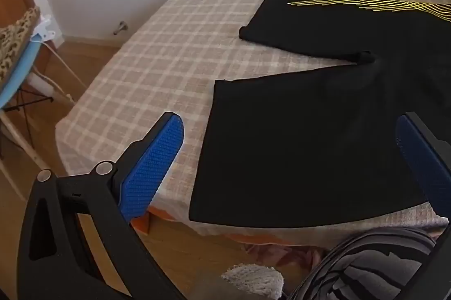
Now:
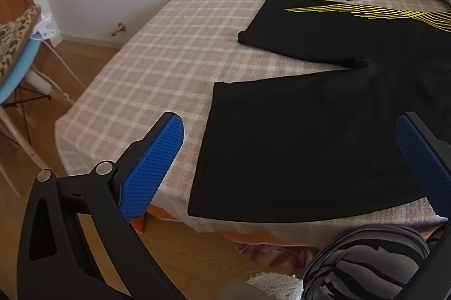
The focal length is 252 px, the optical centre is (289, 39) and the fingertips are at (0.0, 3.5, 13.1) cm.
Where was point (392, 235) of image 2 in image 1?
[402, 239]
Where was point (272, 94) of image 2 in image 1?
[274, 91]
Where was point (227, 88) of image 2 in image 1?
[228, 86]
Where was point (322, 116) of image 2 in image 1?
[327, 114]
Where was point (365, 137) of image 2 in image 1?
[372, 136]
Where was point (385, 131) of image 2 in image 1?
[391, 129]
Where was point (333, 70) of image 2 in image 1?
[337, 65]
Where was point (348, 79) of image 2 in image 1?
[353, 75]
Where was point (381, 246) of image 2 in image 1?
[391, 251]
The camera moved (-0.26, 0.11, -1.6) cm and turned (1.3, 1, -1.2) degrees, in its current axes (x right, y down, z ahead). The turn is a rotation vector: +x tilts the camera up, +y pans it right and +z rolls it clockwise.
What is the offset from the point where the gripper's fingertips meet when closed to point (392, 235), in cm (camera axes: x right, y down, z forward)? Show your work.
Match in image 1: (402, 239)
Lens distortion: too large to triangulate
Depth ≈ 16.9 cm
Right of the camera ≈ 9.7 cm
Down from the camera ≈ 18.4 cm
From the fingertips = (right, down, depth) - fingertips = (9.7, 18.4, 16.9) - (0.0, 3.5, 13.1) = (9.7, 14.9, 3.8) cm
Would closing now pinch that exact spot? no
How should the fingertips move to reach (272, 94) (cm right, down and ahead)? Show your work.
Match in image 1: (274, 91)
Lens distortion: small
With the camera's turn undone = (274, 91) rotated by (-1.3, -1, 1.2) degrees = (268, 97)
Shift in x = 268 - 272 = -4 px, too small to triangulate
Depth ≈ 34.9 cm
Right of the camera = (x - centre x) × depth / focal length = (272 - 289) × 34.9 / 252 = -2.4 cm
Down from the camera = (y - centre y) × depth / focal length = (94 - 39) × 34.9 / 252 = 7.6 cm
From the fingertips = (right, down, depth) - fingertips = (-2.4, 7.6, 34.9) - (0.0, 3.5, 13.1) = (-2.4, 4.1, 21.8) cm
Would closing now pinch that exact spot? no
